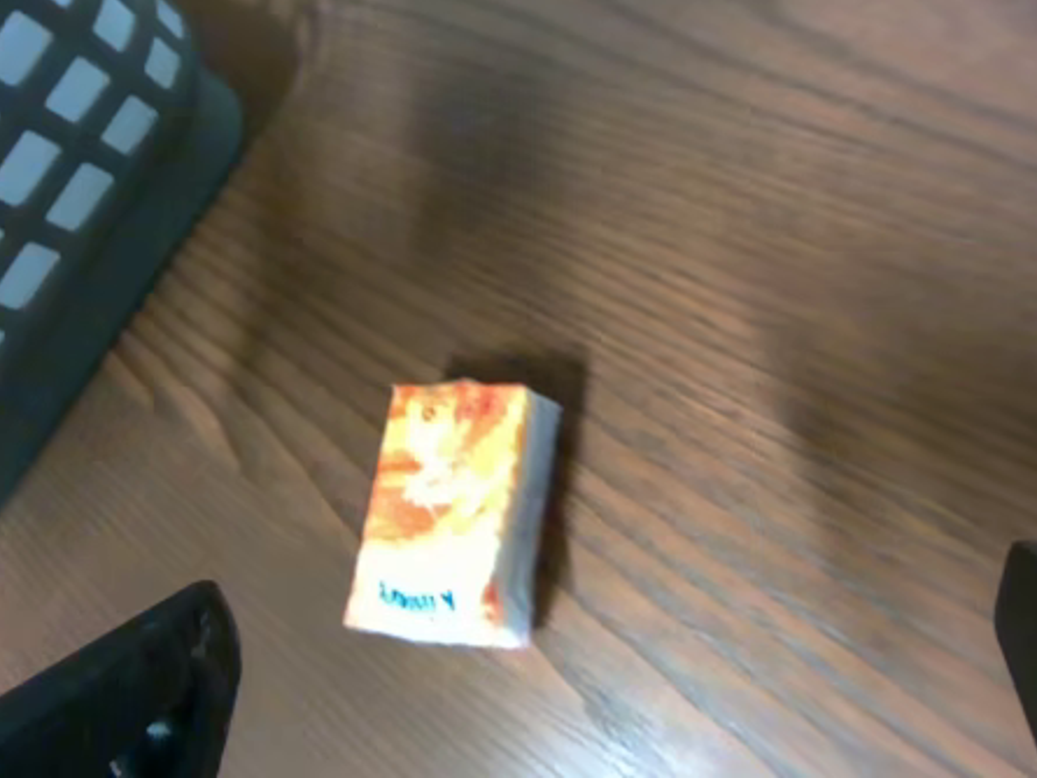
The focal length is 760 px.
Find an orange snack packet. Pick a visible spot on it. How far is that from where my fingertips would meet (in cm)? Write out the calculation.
Where the fingertips would meet: at (592, 633), depth ~ 9.5 cm
Orange snack packet: at (443, 578), depth ~ 20.4 cm
Ahead = object depth - fingertip depth = 20.4 - 9.5 = 10.9 cm
Right of the fingertips ~ -4.0 cm
Down from the fingertips ~ 2.6 cm
Distance = sqrt(ahead**2 + right**2 + down**2) = sqrt(10.9**2 + (-4.0)**2 + 2.6**2) = 11.9 cm
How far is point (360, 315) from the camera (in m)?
0.288
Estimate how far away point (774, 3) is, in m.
0.265
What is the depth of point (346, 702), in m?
0.240
